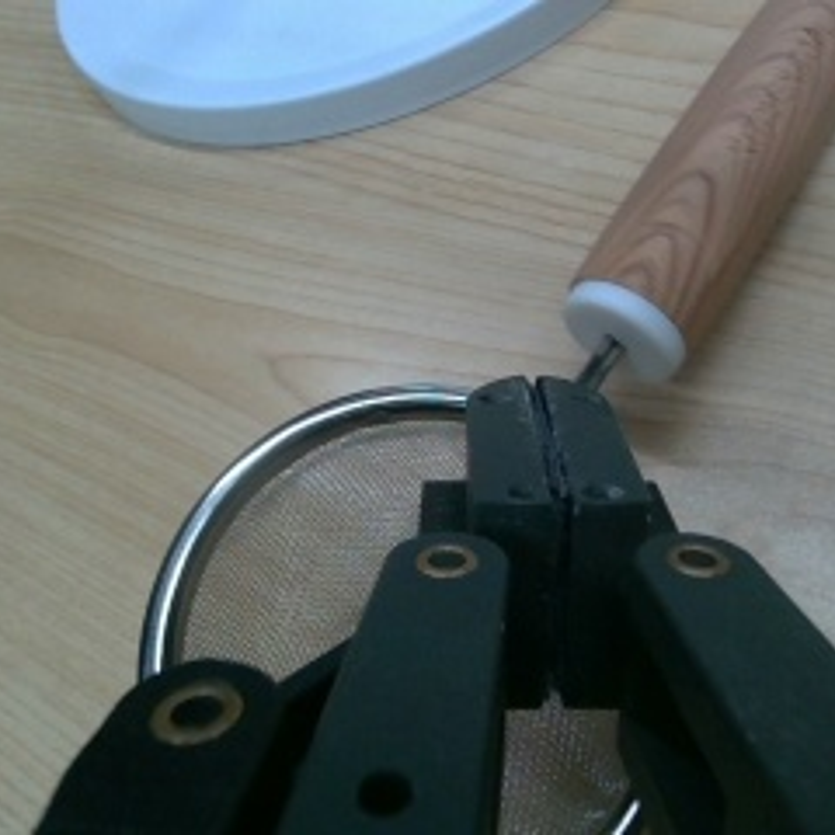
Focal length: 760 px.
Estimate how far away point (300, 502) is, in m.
0.132
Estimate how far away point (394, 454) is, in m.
0.130
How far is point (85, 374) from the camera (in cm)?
17.4
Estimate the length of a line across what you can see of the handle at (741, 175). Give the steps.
Actual size ≈ 2.4 cm
Opposite edges: (671, 128), (784, 204)
Apparent size = √((784 − 671)² + (204 − 128)²) = 136 px
